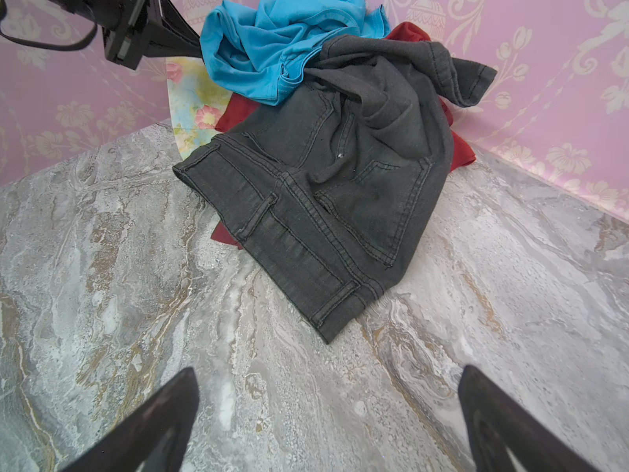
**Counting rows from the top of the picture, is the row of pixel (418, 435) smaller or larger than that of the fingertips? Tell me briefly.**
The row number is larger for pixel (418, 435).

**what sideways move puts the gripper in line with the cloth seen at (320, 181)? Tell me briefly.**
Best guess: 0.3 cm to the left.

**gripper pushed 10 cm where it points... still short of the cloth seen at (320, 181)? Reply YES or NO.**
YES

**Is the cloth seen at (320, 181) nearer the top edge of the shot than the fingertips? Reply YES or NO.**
YES.

